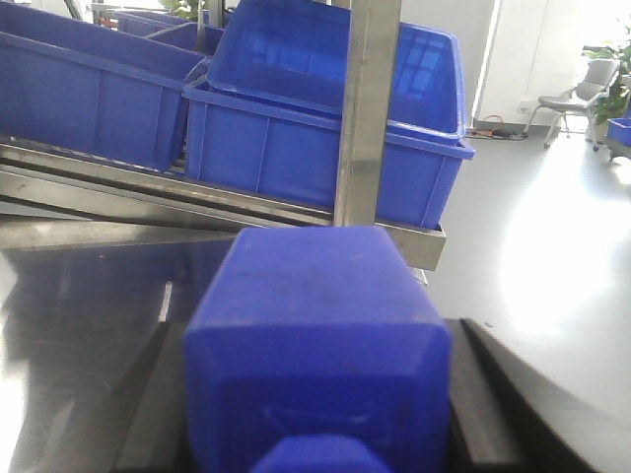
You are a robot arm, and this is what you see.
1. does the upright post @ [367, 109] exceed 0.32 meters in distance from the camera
yes
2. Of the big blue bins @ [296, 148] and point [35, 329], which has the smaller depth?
point [35, 329]
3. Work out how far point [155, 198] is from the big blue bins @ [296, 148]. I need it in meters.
0.237 meters
